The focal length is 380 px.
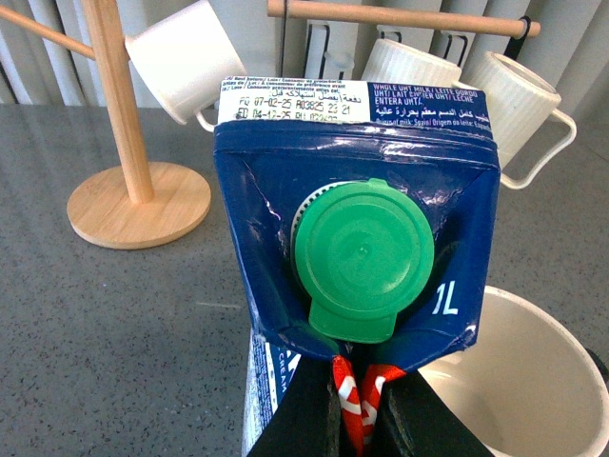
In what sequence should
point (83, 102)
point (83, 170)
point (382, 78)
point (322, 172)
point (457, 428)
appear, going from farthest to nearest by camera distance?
point (83, 102) → point (83, 170) → point (382, 78) → point (322, 172) → point (457, 428)

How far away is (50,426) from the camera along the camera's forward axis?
21.3cm

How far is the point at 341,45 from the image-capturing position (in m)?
0.46

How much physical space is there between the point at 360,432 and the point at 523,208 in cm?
45.8

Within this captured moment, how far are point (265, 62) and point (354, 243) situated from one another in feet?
1.62

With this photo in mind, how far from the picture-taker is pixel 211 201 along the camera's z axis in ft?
1.28

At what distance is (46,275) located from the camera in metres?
0.30

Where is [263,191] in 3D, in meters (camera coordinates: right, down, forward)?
(-0.009, -0.009, 0.083)

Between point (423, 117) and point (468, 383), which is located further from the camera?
point (468, 383)

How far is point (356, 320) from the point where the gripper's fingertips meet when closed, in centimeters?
2.5

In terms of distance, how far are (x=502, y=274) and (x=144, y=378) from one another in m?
0.31

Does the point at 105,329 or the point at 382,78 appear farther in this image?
the point at 382,78

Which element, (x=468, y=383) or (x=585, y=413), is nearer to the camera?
(x=585, y=413)

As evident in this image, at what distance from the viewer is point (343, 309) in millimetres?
77

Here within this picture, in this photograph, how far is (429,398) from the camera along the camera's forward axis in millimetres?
67

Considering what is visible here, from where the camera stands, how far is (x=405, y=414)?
0.06m

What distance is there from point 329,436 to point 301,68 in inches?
19.45

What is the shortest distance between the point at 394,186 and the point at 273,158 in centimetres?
2.7

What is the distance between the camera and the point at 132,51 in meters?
0.26

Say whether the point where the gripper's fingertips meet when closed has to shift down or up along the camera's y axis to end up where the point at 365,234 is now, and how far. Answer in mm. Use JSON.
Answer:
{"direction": "up", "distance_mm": 21}

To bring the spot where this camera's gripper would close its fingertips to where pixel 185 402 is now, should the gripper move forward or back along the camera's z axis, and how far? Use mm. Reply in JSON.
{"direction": "forward", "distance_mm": 130}

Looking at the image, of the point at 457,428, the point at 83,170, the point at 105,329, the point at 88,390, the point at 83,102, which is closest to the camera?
the point at 457,428

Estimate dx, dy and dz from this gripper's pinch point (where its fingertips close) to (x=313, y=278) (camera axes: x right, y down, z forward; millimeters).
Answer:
(-7, -12, -24)

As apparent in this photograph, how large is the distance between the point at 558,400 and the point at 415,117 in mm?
179

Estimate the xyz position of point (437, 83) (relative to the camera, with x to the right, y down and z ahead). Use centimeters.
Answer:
(10.3, -11.7, 29.3)

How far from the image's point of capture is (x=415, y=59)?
289 mm

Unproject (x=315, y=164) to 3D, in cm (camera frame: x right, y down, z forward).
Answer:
(0.2, -1.5, 8.4)
